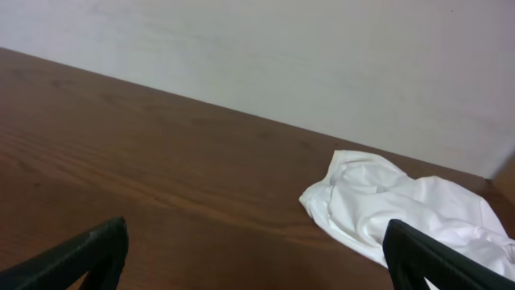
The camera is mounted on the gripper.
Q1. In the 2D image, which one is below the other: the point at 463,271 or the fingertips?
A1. The point at 463,271.

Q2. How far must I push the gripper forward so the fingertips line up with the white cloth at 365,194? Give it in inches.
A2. 9.0 in.

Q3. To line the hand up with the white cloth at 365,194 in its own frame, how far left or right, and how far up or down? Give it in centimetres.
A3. Right 15.2 cm; down 14.3 cm.

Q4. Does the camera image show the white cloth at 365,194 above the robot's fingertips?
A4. Yes.

